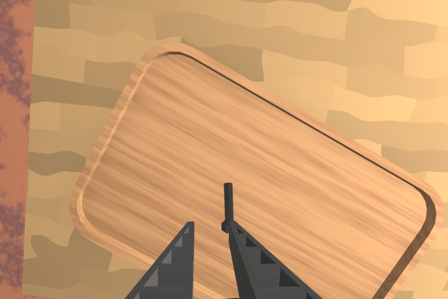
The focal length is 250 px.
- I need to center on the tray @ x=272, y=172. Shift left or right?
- Right, as far as I can tell.
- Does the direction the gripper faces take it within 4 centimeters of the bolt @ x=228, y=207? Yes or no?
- yes
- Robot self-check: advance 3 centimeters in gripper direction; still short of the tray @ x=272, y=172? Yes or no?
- yes
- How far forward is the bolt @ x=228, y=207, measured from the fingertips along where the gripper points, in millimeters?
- 56 millimeters.
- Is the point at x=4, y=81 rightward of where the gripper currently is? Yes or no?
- no
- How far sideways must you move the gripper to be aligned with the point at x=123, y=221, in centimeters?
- Looks like 7.7 centimeters to the left.
